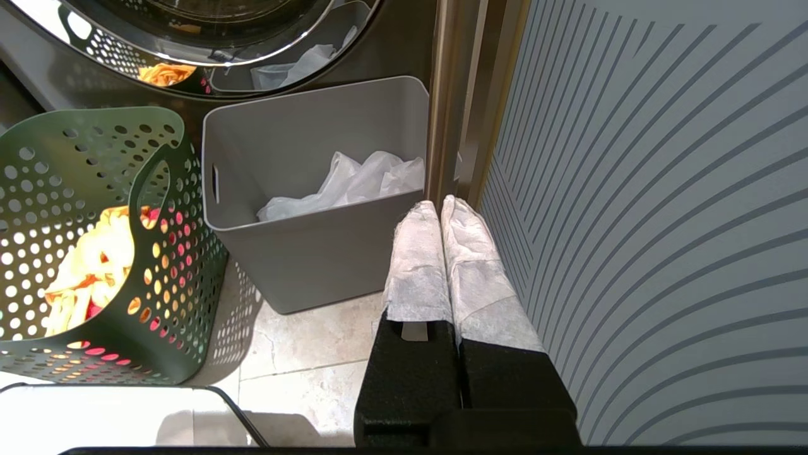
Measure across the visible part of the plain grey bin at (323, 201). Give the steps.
Actual span ≈ 37.4 cm
Edges: (304, 92), (341, 300)
Apparent span = √((341 − 304)² + (300 − 92)²) = 211 px
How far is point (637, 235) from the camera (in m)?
0.205
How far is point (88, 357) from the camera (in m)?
0.494
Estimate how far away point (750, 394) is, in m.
0.151
